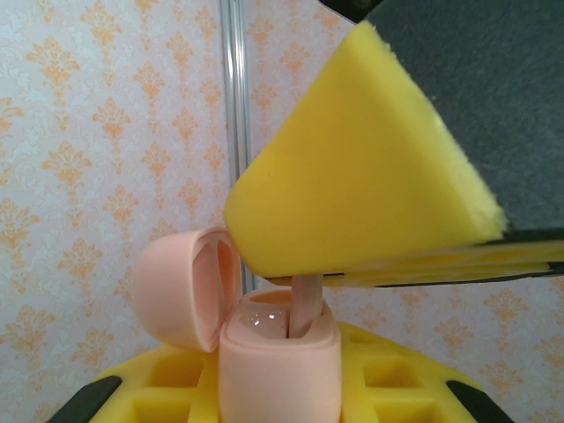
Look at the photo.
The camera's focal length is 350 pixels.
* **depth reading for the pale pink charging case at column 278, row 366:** 0.05 m
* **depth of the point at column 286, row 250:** 0.06 m
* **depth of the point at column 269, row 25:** 0.66 m
